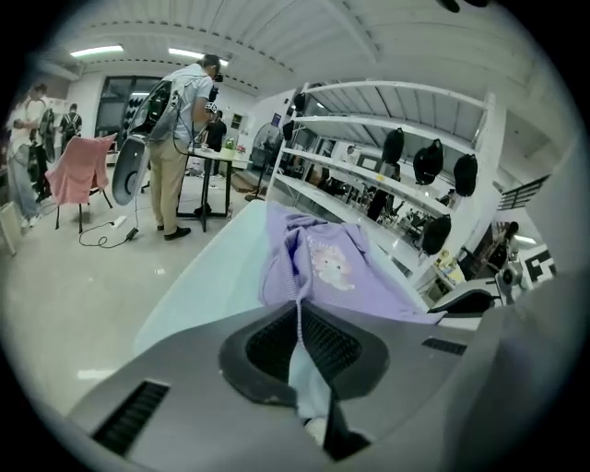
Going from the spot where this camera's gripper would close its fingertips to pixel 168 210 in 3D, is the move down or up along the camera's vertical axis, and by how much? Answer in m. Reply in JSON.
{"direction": "up", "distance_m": 0.245}

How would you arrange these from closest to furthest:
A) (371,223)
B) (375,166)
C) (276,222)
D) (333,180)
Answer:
1. (276,222)
2. (375,166)
3. (371,223)
4. (333,180)

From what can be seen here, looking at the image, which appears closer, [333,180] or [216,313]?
[216,313]

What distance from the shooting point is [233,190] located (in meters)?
2.69

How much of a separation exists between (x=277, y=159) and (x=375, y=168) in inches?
49.36

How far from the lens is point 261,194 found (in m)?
3.00

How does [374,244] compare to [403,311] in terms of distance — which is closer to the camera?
[403,311]

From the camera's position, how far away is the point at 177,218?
1.25m

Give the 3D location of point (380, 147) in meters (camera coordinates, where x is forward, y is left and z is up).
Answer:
(1.283, -0.970, 0.994)

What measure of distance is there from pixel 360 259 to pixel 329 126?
162.4 centimetres

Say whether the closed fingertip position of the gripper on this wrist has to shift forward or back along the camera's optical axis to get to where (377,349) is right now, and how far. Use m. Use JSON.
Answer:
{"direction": "back", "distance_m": 0.061}

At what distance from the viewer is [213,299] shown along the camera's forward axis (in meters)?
0.17

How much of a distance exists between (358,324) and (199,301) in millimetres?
190

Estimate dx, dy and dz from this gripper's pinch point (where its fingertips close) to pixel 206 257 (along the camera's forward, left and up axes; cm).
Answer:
(11.4, 16.9, 1.2)

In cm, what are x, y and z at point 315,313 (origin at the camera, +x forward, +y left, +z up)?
(9.6, -1.6, -6.0)

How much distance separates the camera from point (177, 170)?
2.529ft

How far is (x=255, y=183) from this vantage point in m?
3.09

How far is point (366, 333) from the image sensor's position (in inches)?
2.50

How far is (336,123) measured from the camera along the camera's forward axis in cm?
112.5

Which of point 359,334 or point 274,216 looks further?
point 274,216

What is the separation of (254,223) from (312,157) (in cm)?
124.0

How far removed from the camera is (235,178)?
3188mm

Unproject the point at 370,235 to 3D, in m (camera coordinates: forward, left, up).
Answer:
(0.975, -0.567, -0.004)

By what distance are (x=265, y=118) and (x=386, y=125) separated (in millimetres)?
4342

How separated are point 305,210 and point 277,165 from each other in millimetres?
845

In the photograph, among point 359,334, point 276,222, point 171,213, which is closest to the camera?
point 359,334

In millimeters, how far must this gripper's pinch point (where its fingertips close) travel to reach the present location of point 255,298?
116
